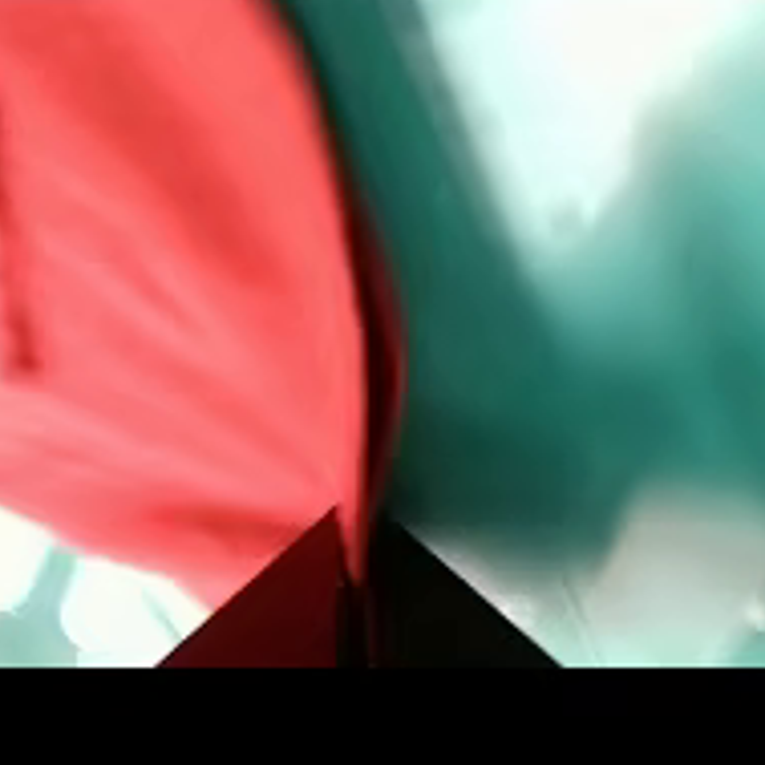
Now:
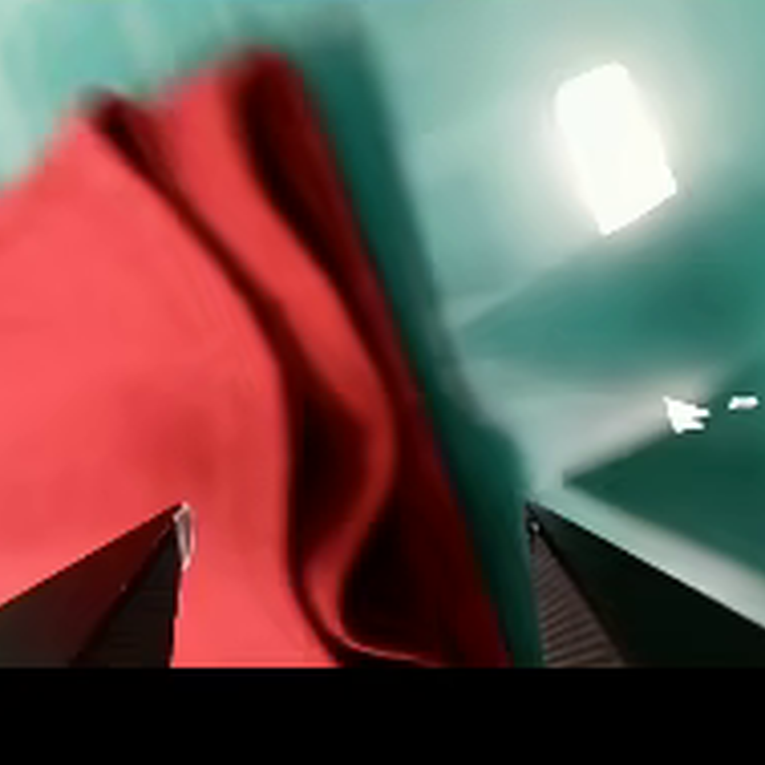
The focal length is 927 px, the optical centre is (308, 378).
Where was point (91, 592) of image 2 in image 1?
on the gripper
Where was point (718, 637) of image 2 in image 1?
on the gripper
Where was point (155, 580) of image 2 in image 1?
on the gripper
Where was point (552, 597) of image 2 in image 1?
on the gripper
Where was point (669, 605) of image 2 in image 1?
on the gripper
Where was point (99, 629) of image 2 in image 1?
on the gripper
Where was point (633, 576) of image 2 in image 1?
on the gripper
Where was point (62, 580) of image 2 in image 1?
on the gripper
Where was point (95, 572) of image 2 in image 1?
on the gripper
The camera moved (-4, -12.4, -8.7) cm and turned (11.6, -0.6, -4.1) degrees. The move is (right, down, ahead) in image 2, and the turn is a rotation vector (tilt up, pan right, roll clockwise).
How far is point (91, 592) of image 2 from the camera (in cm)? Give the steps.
Match in image 1: it moves with the camera, so can't triangulate
Depth: about 15.1 cm
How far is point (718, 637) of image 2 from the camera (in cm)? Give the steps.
Match in image 1: it moves with the camera, so can't triangulate
Depth: about 13.2 cm
